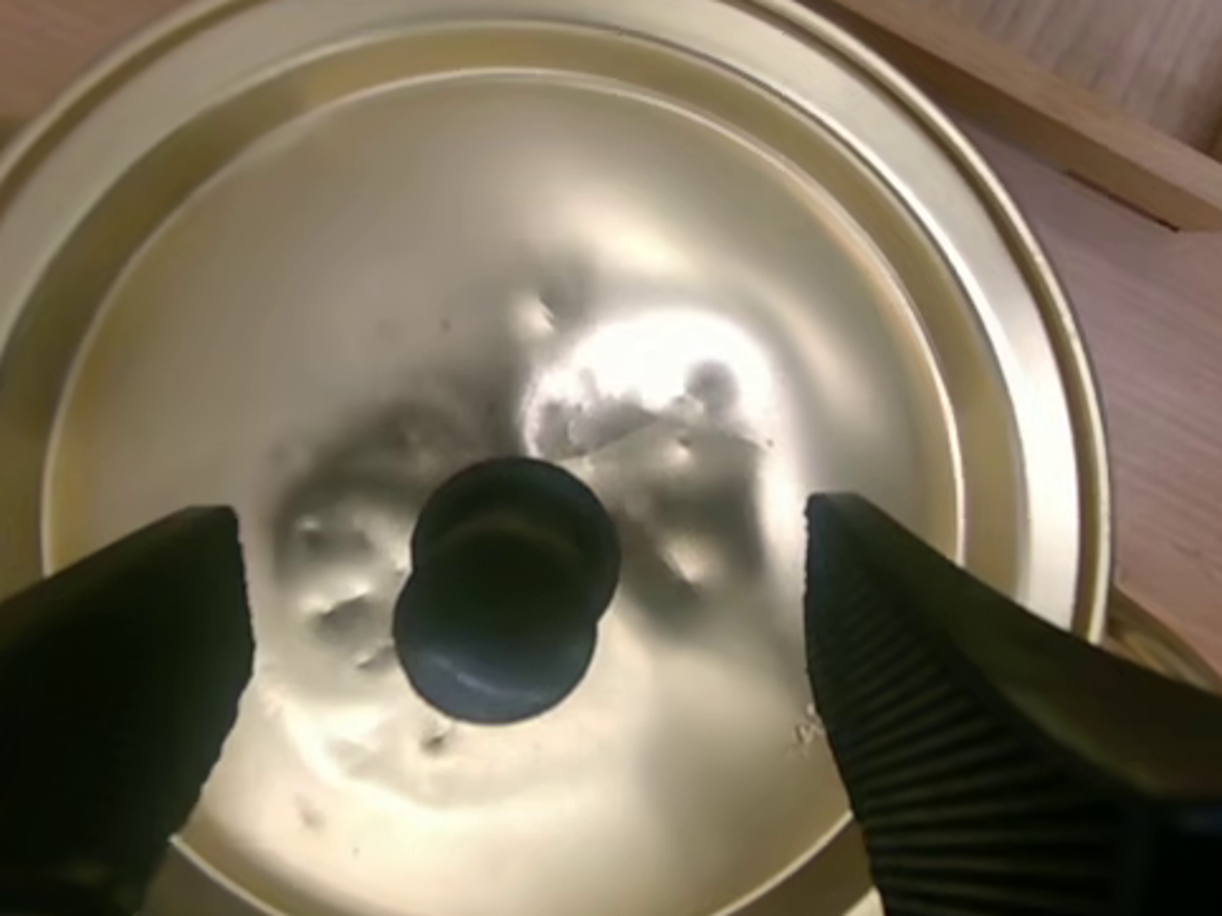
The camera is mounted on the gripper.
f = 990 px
Prompt: If a laser pointer's dot moved from the black knob to the lid on a screen displaying this picture, would it travel left or right?
Response: right

Prompt: If the arm is centered on the black knob and needs to be centered on the lid, does it move right or left in the camera view?
Response: right

Prompt: Scanning the photo from top to bottom, which of the black knob or the lid would you reach last?
Response: the black knob

